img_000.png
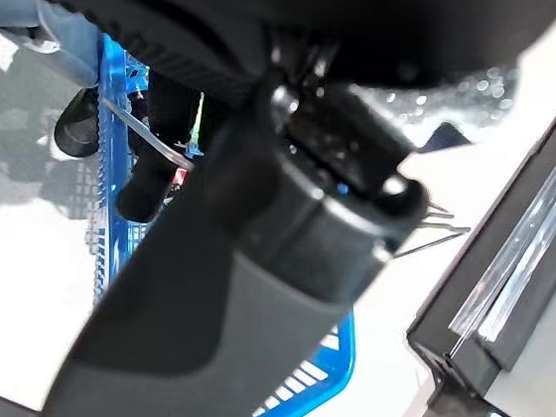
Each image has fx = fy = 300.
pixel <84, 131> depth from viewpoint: 44 cm
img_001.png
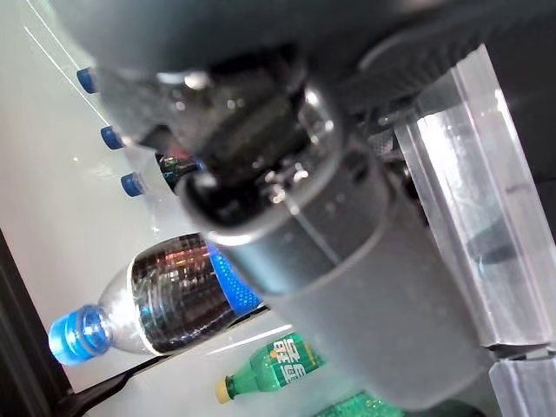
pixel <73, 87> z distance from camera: 53 cm
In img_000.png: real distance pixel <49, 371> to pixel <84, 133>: 39 cm
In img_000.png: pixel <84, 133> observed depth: 44 cm
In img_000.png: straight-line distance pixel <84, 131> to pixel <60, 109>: 6 cm
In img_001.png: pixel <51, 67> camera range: 53 cm
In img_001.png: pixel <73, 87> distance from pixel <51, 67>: 5 cm
